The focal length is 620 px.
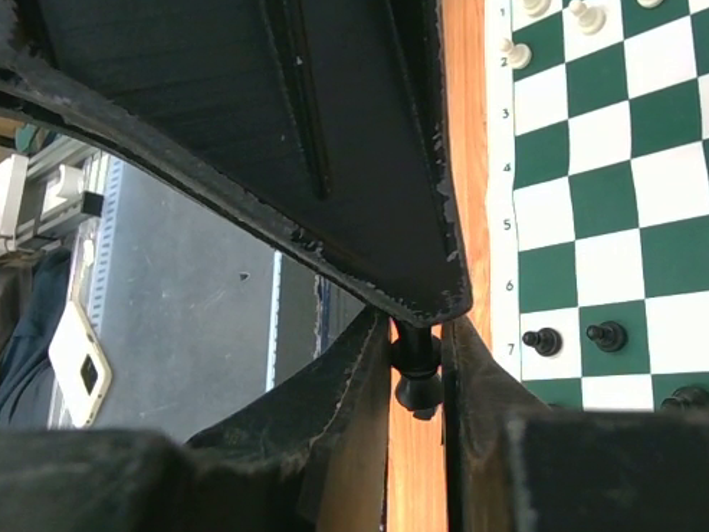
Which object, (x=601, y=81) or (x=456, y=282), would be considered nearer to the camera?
(x=456, y=282)

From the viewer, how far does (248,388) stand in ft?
1.73

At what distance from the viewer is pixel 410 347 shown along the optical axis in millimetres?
142

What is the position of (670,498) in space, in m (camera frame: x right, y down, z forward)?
(0.016, 0.012, 0.030)

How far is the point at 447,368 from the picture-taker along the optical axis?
4.01 inches

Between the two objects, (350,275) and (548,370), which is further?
(548,370)

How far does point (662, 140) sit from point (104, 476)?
1.062ft

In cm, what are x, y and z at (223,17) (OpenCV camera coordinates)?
(-2.0, -3.8, 9.7)

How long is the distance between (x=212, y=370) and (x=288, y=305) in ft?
0.38

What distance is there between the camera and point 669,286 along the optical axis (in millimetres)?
284

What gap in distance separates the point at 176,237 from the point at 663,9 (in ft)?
1.68

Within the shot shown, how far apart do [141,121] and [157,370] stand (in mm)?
588

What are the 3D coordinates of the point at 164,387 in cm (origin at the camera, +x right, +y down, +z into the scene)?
(-18.0, 11.7, 62.9)

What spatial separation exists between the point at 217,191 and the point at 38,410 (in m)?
0.89

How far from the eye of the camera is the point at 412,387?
5.80 inches

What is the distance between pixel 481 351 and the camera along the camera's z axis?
0.361 ft

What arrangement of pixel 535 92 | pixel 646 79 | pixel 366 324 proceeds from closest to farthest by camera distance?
pixel 366 324, pixel 646 79, pixel 535 92

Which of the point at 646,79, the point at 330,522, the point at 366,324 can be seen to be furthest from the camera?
the point at 646,79

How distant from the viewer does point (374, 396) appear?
10.9 centimetres

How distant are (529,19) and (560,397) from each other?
235 millimetres

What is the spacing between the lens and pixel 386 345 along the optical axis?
12.7 centimetres

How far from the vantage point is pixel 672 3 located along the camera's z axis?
0.31 metres

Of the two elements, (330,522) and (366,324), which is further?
(366,324)
